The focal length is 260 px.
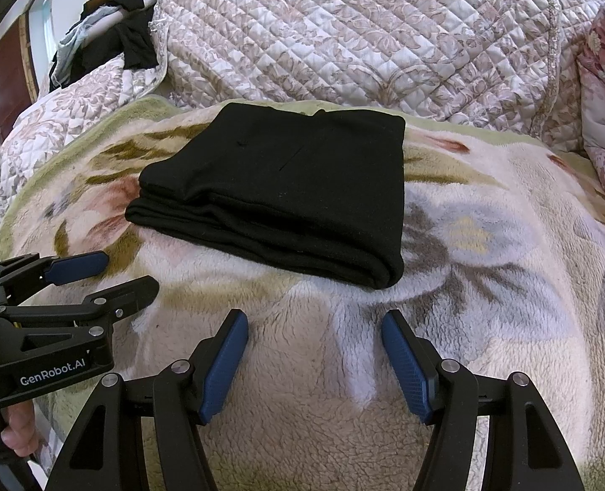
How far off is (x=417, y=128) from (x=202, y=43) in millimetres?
442

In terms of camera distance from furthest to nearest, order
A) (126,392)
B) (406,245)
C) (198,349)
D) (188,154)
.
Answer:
(188,154)
(406,245)
(198,349)
(126,392)

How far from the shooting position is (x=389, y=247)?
0.116 metres

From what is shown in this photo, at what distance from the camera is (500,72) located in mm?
248

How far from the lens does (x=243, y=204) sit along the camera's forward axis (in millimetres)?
138

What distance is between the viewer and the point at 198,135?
22.2cm

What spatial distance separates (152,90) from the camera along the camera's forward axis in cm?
41.5

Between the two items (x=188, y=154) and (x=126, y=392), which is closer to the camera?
(x=126, y=392)

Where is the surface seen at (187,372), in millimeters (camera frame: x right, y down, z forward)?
(-37, 40, 70)

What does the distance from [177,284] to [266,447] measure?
10.2 centimetres

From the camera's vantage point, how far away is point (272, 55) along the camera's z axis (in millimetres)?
362

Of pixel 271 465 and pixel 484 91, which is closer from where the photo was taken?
pixel 271 465

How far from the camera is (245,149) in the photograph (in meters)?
0.204

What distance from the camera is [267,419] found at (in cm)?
8.6

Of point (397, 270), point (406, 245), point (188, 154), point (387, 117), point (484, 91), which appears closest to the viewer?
point (397, 270)

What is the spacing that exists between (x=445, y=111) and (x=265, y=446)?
1.499 feet

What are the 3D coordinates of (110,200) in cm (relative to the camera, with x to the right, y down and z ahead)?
(-23.0, -5.4, 24.3)

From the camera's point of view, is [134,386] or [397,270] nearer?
[134,386]

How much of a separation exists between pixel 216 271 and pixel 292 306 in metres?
0.051

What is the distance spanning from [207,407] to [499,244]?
18.6 centimetres

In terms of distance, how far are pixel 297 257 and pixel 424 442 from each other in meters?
0.108

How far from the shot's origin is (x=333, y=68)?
345mm

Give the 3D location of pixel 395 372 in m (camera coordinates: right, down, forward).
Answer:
(0.039, 0.054, 0.095)
